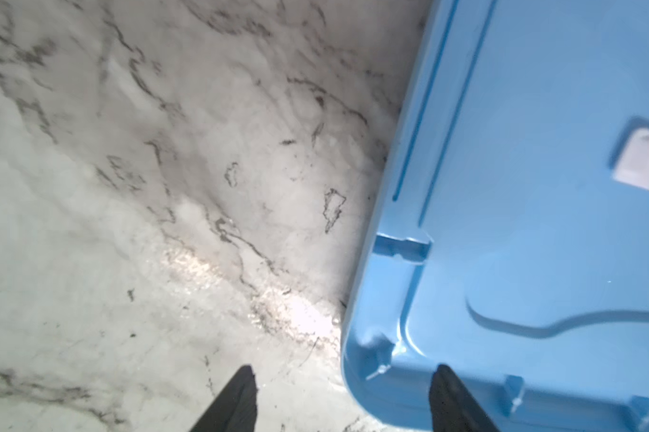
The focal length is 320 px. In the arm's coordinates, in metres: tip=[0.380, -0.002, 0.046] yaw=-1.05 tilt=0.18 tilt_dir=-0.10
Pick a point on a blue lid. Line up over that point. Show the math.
Blue lid: pixel (587, 158)
Spot straight below the gripper: (327, 302)
Gap right in the picture ≈ 0.094 m
Gap up in the picture ≈ 0.056 m
Picture right, in the arm's axes = (cos(yaw), sin(yaw)) = (cos(-1.05), sin(-1.05)) = (0.498, -0.867)
Picture up, in the arm's axes = (-sin(yaw), cos(yaw)) = (0.867, 0.498)
Move = gap right × picture right + gap up × picture up = 0.094 × (0.498, -0.867) + 0.056 × (0.867, 0.498) = (0.095, -0.054) m
New position = tip + move = (0.380, -0.002) + (0.095, -0.054) = (0.475, -0.056) m
Distance to move = √(0.095² + (-0.054)²) = 0.109 m
Lined up already (within 0.02 m)? 0.109 ≥ 0.02, so no
